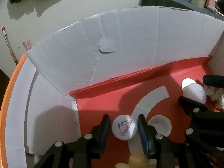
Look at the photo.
Prompt: Tell me if the logo ball seen at x=124, y=130 is wider than 5.6 cm.
Response: No

Prompt: Can you tell how far the logo ball seen at x=124, y=130 is from the camera? Roughly is fine. Answer in a sentence.
Response: The scene depth at the logo ball seen at x=124, y=130 is 11 cm.

Prompt: So how far is the logo ball seen at x=124, y=130 from the cardboard box seen at x=127, y=45? Roughly is fine. Answer in a sentence.
Response: Measured point to point, the logo ball seen at x=124, y=130 and the cardboard box seen at x=127, y=45 are 9 cm apart.

Prompt: Please tell me the depth of the cardboard box seen at x=127, y=45 as seen from the camera. Roughly is fine. Answer in a sentence.
Response: Looking through the camera, the cardboard box seen at x=127, y=45 is about 10 cm away.

